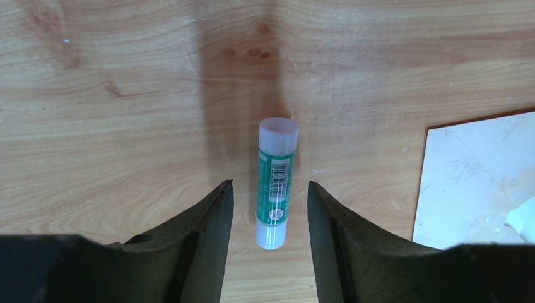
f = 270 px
### At what distance from the camera does the glue stick at (279,129) appear?
Options: 8 cm | 13 cm
13 cm

### pointing line of jaws within 1 cm of the glue stick at (279,129)
Options: No | Yes
No

